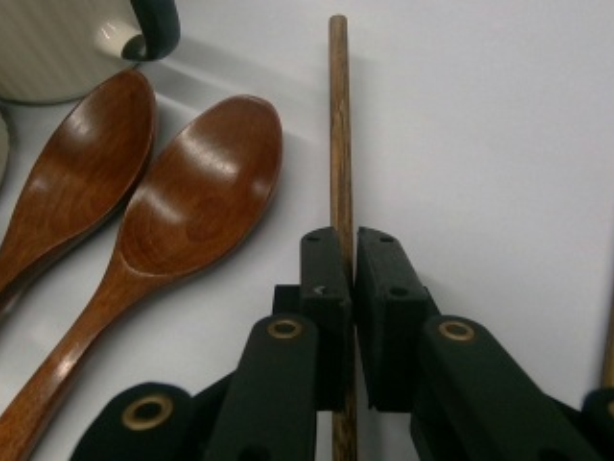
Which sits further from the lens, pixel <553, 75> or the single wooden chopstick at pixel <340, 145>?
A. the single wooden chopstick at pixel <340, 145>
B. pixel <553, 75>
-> B. pixel <553, 75>
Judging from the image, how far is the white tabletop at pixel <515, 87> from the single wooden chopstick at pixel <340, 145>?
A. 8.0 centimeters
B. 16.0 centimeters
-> A. 8.0 centimeters
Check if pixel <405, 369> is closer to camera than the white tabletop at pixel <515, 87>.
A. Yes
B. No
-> A. Yes
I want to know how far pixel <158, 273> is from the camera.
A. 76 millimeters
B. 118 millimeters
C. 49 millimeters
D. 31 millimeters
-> B. 118 millimeters
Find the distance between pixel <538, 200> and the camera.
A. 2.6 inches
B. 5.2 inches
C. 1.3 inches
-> B. 5.2 inches
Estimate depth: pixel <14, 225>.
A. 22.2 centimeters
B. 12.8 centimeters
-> B. 12.8 centimeters
